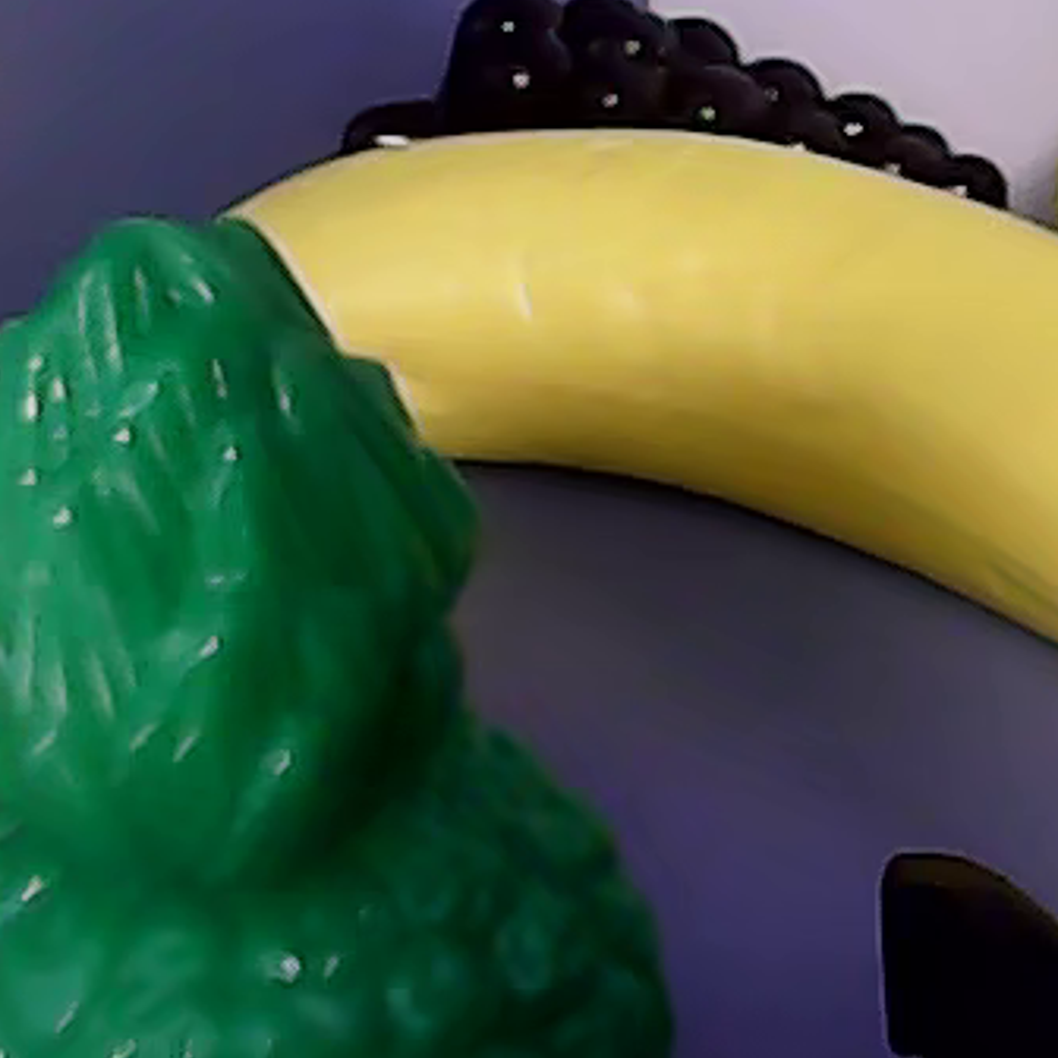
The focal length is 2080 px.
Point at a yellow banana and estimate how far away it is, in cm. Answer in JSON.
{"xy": [854, 354], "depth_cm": 19.0}
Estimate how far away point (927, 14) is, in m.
0.280
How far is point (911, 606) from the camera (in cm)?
20.0
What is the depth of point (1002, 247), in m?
0.193
